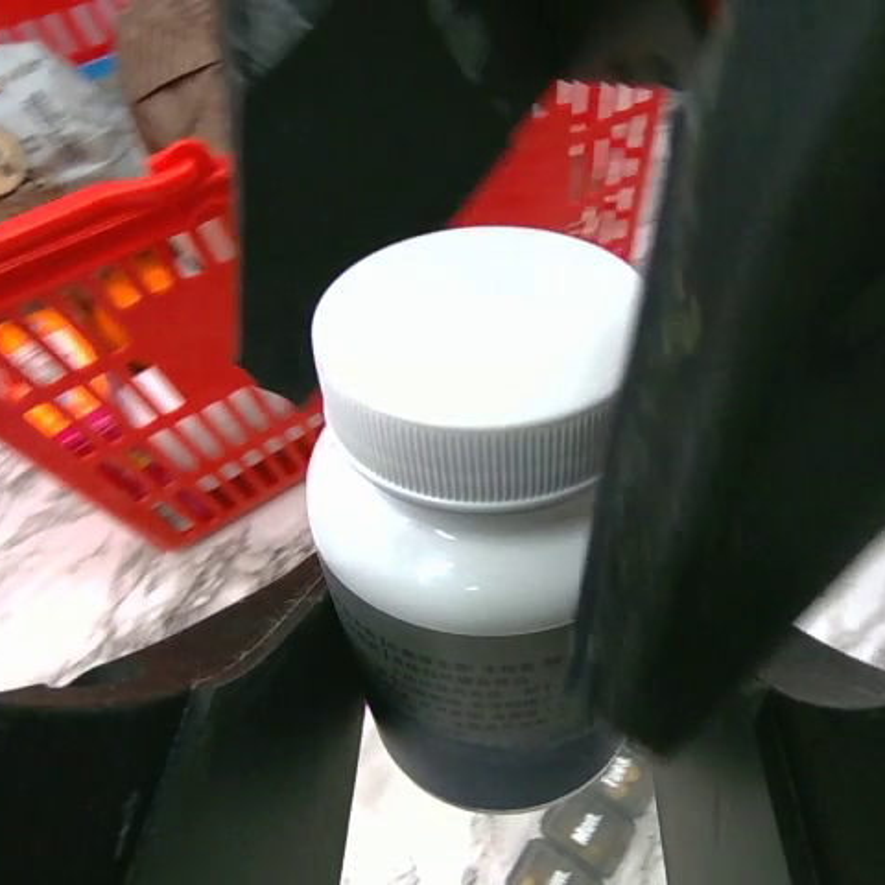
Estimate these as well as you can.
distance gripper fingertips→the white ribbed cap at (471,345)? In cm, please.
7.9
